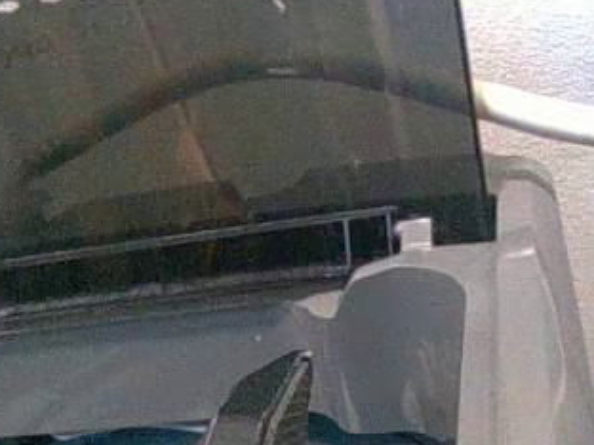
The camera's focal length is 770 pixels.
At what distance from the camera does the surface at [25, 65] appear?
about 41.0 cm
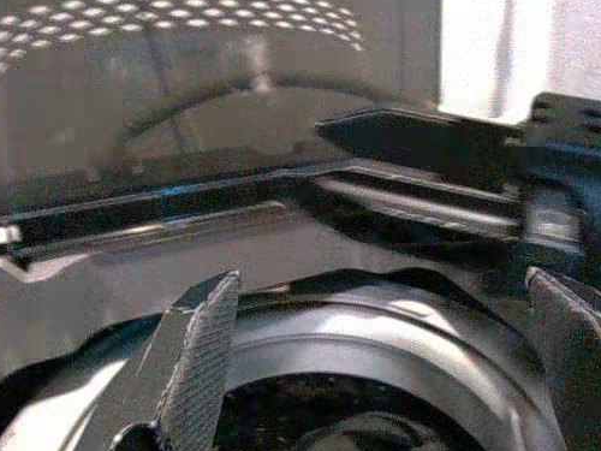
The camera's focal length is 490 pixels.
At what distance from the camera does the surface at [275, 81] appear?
about 40.1 cm
